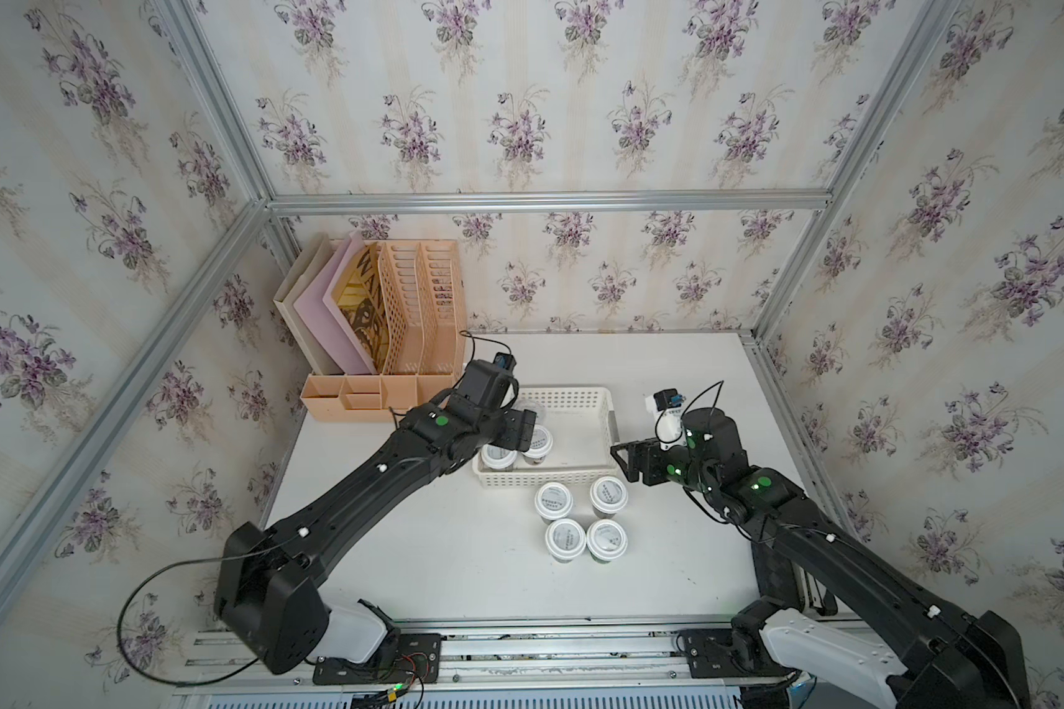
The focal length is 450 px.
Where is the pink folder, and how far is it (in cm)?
(334, 333), 93.5 cm
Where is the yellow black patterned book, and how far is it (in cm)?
(370, 329), 103.3 cm
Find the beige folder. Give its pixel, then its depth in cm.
(316, 353), 96.3 cm
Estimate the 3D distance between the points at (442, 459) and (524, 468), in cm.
45.7
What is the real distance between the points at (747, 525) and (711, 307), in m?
0.80
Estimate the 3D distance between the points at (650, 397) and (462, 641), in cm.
52.3
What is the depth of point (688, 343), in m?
1.24
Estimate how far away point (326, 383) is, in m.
1.01
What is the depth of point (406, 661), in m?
0.74
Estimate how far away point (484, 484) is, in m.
0.93
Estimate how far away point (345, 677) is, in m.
0.73
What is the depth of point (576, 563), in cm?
84.5
